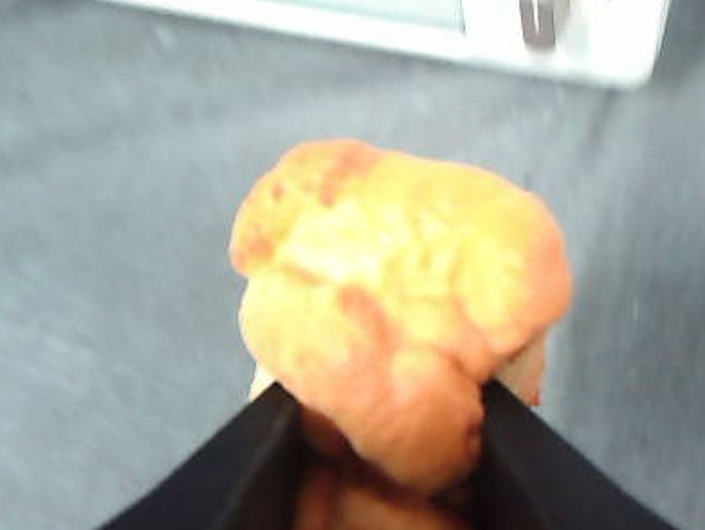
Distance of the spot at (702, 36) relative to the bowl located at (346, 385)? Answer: No bowl visible
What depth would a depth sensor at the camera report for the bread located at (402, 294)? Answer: ~10.5 cm
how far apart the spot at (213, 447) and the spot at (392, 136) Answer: ~23.7 cm
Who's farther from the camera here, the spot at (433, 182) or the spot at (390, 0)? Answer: The spot at (390, 0)
